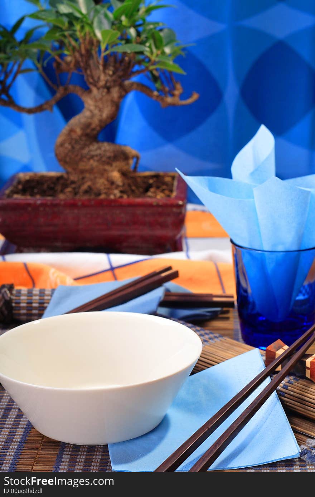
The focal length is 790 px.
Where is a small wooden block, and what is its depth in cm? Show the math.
Pixel: (275, 352)
Edges: (268, 365), (279, 339)
Apparent size = √((279 - 268)² + (365 - 339)²) = 28 px
Real size ≈ 2.1 cm
Distance = focal length × real size / apparent size = 790 × 2.1 / 28 = 59.2 cm
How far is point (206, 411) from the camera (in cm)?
56.6
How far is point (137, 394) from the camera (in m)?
0.509
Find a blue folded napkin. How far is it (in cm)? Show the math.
Pixel: (201, 408)
Edges: (110, 450), (280, 405)
Apparent size = √((280 - 110)² + (450 - 405)²) = 176 px
Real size ≈ 12.2 cm
Distance = focal length × real size / apparent size = 790 × 12.2 / 176 = 54.8 cm
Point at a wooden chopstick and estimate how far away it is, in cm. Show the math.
Pixel: (128, 291)
Edges: (64, 313), (177, 271)
Apparent size = √((177 - 64)² + (313 - 271)²) = 121 px
Real size ≈ 10.7 cm
Distance = focal length × real size / apparent size = 790 × 10.7 / 121 = 69.9 cm
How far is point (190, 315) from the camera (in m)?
0.715
